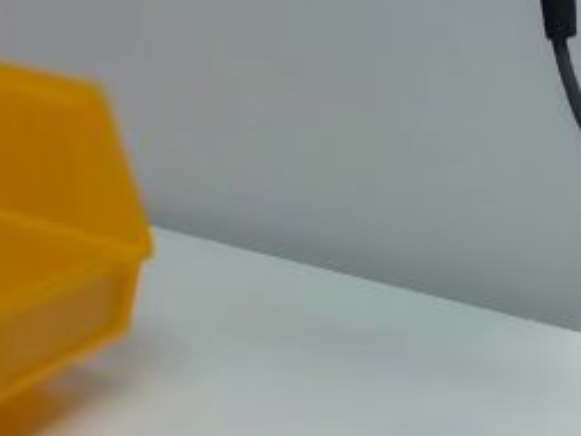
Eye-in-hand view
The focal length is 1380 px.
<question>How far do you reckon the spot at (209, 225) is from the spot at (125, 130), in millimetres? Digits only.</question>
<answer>83</answer>
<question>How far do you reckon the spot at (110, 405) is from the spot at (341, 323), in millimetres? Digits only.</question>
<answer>202</answer>
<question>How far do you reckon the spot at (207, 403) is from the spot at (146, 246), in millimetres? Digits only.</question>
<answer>72</answer>
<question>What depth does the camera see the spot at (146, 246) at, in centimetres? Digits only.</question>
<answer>55.7</answer>
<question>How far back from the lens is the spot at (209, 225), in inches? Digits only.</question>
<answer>35.0</answer>
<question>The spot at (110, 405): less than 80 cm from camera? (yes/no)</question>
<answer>yes</answer>
